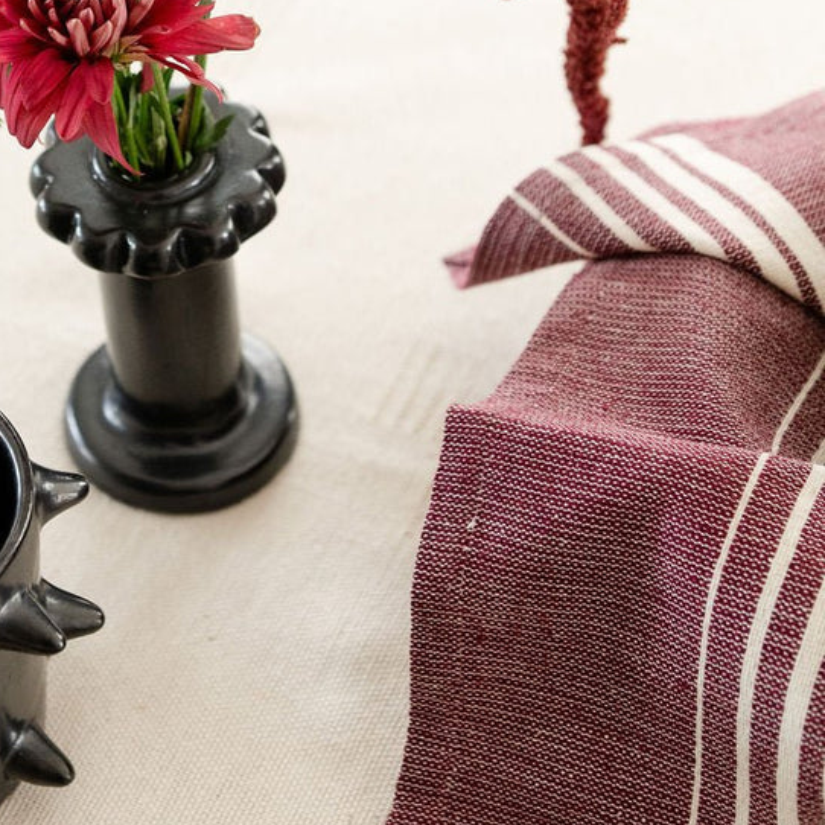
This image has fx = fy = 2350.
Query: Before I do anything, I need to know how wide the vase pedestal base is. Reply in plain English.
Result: It's about 7.2 centimetres across.
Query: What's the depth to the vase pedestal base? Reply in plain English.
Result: 74.2 centimetres, roughly.
